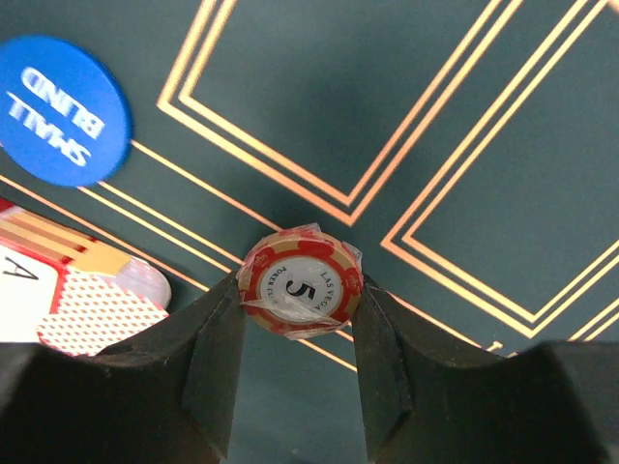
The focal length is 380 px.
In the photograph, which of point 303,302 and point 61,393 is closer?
point 61,393

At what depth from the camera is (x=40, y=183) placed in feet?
0.46

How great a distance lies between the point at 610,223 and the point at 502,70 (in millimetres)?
71

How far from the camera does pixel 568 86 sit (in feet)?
0.39

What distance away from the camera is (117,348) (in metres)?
0.07

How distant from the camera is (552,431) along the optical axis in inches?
1.40

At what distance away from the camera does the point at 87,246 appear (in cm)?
14.2

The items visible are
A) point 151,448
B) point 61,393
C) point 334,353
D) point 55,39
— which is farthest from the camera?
point 334,353

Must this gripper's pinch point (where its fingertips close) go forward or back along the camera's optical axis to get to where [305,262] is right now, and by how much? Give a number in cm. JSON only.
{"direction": "back", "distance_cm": 2.9}

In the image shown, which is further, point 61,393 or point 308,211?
point 308,211

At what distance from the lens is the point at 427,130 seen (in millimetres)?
126

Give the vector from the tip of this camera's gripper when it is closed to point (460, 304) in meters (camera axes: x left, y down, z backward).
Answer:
(-0.065, 0.011, -0.004)

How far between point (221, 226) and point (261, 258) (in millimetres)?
31

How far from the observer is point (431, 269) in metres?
0.15

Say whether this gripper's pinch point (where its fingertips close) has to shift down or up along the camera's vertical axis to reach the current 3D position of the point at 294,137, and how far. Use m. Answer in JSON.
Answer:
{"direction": "up", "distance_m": 0.050}

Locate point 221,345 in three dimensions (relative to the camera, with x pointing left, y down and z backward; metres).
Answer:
(0.023, 0.030, -0.100)

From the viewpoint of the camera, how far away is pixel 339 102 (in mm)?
123

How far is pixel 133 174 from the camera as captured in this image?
13.7 centimetres

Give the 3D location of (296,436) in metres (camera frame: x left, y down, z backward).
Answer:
(0.006, 0.103, -0.190)

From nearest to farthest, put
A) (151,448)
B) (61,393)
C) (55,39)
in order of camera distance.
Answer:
(61,393) < (151,448) < (55,39)

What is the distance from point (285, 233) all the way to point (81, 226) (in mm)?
83

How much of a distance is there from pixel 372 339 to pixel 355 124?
0.225 feet

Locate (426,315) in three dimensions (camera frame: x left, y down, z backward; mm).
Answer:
(-49, 35, -156)

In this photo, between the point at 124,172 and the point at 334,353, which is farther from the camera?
the point at 334,353

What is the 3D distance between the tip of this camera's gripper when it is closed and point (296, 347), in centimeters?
3.6

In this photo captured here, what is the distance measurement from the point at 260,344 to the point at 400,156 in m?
0.10

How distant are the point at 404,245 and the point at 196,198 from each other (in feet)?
0.26
